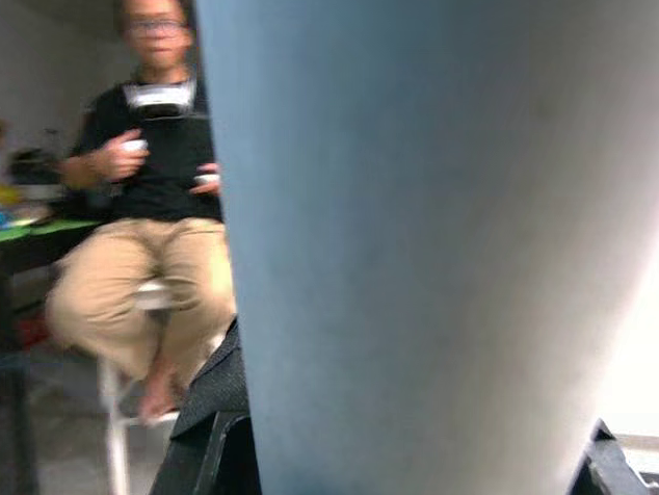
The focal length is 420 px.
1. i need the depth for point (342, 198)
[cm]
Looks like 4.1 centimeters.
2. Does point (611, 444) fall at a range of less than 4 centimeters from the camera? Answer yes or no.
no
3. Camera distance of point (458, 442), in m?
The camera is 0.051 meters from point (458, 442).
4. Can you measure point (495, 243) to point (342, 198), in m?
Close to 0.015 meters.
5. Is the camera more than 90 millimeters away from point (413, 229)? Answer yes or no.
no
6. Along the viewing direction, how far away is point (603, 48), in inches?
I'd say 1.3 inches.
